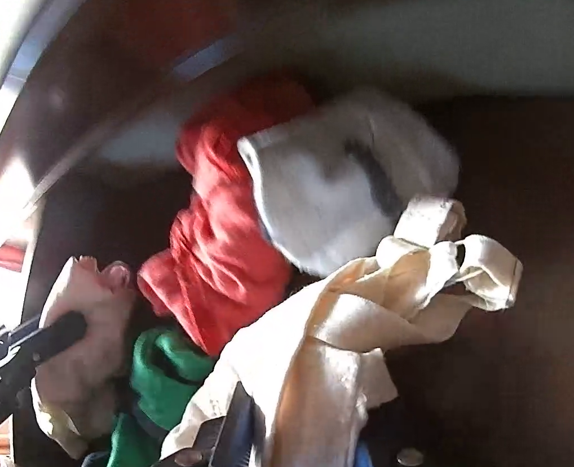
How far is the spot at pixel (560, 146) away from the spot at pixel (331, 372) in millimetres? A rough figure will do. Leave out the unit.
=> 137
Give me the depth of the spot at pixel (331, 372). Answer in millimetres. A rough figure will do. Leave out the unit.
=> 87
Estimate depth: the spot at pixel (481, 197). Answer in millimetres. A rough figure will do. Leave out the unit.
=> 129
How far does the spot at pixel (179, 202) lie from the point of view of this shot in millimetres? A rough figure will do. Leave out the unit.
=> 225
